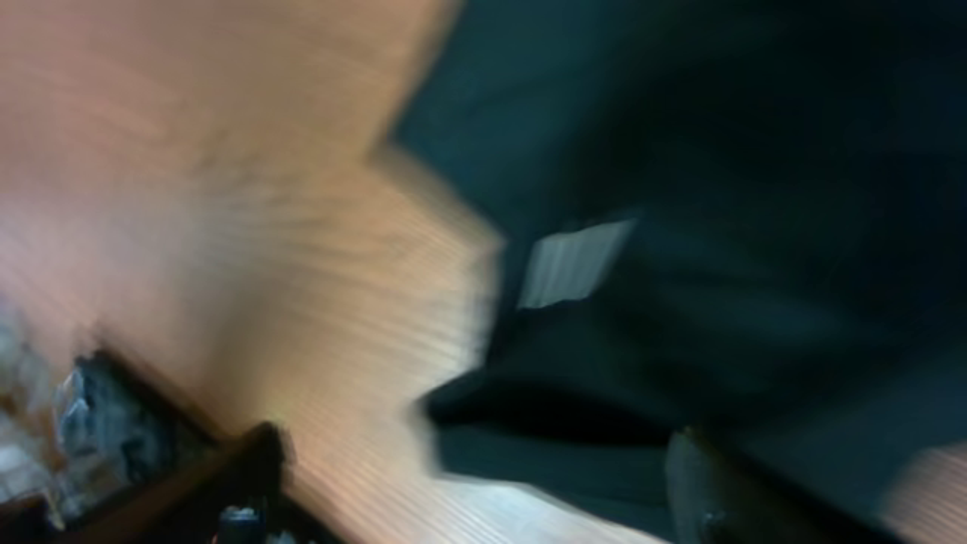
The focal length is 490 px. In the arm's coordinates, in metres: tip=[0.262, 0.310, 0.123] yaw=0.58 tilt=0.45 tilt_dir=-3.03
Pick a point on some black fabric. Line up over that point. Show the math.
Black fabric: at (750, 123)
Where the gripper would land: (595, 293)
Error right in the image ≈ 0.050 m
Error up in the image ≈ 0.067 m
Image right, in the arm's axes = (cos(yaw), sin(yaw)) = (cos(0.58), sin(0.58)) = (0.836, 0.548)
Image up, in the arm's axes = (-sin(yaw), cos(yaw)) = (-0.548, 0.836)
Move = error right * image right + error up * image up = 0.050 * (0.836, 0.548) + 0.067 * (-0.548, 0.836) = (0.005, 0.083) m
New position = tip + move = (0.262, 0.310) + (0.005, 0.083) = (0.267, 0.393) m
Distance to move = sqrt(0.005^2 + 0.083^2) = 0.083 m
Lined up before moving (within 0.02 m)? 0.083 >= 0.02, so no
